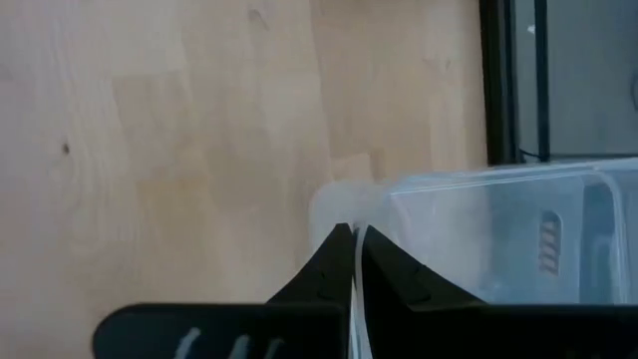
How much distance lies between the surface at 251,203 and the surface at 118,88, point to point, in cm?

11.5

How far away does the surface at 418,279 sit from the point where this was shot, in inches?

2.6

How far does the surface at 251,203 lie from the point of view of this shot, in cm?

24.1

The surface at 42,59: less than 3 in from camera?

No

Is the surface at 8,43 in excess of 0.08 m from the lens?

Yes

